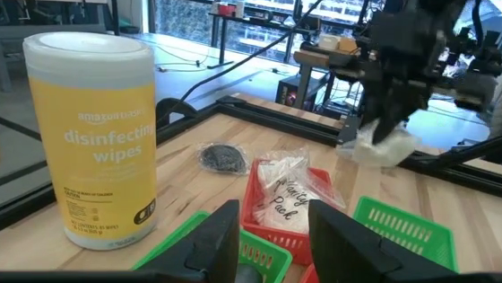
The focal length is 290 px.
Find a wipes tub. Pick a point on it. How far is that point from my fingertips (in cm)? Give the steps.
Where the fingertips would meet: at (278, 212), depth ≈ 11.0 cm
Wipes tub: at (98, 140), depth ≈ 25.4 cm
Forward = object depth − fingertip depth = 25.4 − 11.0 = 14.4 cm
Right of the fingertips ≈ -14.6 cm
Down from the fingertips ≈ -3.8 cm
Total distance = √(forward² + right² + down²) = √(14.4² + (-14.6)² + (-3.8)²) = 20.9 cm
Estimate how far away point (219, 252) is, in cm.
6.6
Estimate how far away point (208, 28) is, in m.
4.869
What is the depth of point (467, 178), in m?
0.576
